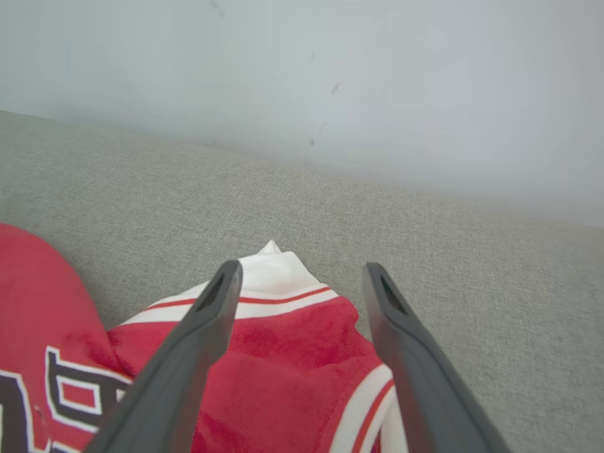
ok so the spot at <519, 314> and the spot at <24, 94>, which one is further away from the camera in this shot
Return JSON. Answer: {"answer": "spot at <24, 94>"}
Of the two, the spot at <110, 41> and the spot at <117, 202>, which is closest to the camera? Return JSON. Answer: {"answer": "spot at <117, 202>"}
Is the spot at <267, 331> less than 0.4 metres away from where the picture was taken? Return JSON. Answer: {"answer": true}
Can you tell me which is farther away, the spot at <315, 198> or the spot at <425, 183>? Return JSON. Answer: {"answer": "spot at <425, 183>"}
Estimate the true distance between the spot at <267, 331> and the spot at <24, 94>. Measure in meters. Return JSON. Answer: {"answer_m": 0.719}
